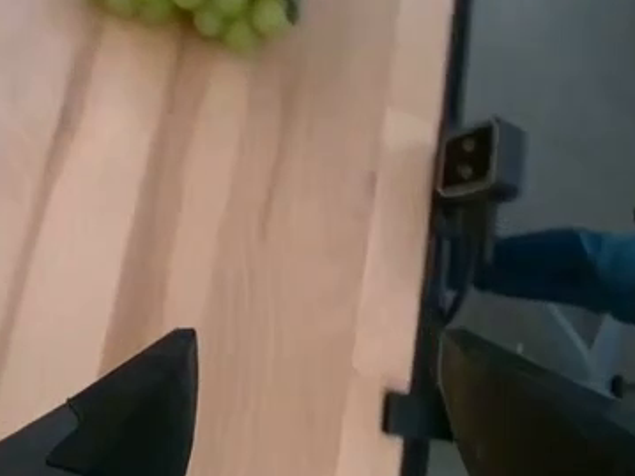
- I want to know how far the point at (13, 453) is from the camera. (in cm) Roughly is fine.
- approximately 6 cm
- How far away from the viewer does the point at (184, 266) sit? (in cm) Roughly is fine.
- approximately 29 cm
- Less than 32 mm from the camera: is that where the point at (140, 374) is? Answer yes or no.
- no
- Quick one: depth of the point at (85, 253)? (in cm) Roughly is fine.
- approximately 27 cm
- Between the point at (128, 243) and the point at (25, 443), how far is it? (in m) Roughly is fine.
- approximately 0.23 m
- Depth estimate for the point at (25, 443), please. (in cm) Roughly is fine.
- approximately 6 cm
